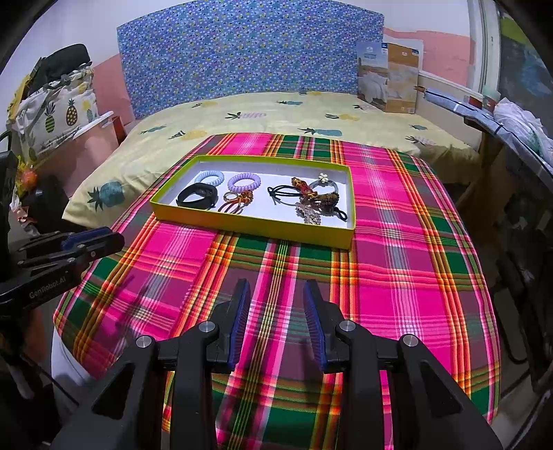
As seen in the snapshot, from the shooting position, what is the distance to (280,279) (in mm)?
219

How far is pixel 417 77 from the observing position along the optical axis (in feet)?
3.022

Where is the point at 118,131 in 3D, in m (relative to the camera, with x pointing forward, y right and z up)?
(1.013, -1.043, 0.675)

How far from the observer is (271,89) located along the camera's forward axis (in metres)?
1.276

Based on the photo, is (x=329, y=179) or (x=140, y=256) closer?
(x=140, y=256)

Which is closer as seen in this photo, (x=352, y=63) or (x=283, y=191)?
(x=283, y=191)

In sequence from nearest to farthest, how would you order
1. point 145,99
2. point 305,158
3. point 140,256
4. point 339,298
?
point 339,298 < point 140,256 < point 305,158 < point 145,99

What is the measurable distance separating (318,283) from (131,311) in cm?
20.8

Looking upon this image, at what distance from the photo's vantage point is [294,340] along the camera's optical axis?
17.0 centimetres

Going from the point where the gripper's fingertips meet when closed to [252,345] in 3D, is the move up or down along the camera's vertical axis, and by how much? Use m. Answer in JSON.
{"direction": "down", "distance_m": 0.063}

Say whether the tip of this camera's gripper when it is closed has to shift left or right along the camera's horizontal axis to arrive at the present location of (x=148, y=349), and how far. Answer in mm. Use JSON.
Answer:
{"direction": "left", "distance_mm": 48}

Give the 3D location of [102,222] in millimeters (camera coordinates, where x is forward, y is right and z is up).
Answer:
(582, -626, 36)

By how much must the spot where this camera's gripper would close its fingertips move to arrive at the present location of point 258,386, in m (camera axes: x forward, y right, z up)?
(0.011, -0.015, -0.089)

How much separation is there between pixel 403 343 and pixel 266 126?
0.854 metres

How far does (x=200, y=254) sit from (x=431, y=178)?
0.468 meters

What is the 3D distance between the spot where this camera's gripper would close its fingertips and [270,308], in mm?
76

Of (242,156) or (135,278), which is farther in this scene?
(242,156)

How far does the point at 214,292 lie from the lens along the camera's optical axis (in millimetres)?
207

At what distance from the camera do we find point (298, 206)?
292 millimetres

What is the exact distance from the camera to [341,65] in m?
1.183

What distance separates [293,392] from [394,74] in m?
1.574

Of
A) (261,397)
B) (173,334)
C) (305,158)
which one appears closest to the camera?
(261,397)

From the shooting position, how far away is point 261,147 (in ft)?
1.478

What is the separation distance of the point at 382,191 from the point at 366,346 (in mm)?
322

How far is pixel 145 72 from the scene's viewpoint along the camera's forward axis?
3.127 feet

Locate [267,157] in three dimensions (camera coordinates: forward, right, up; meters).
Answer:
(0.345, -0.013, 0.126)

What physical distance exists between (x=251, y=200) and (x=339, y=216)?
0.127 metres
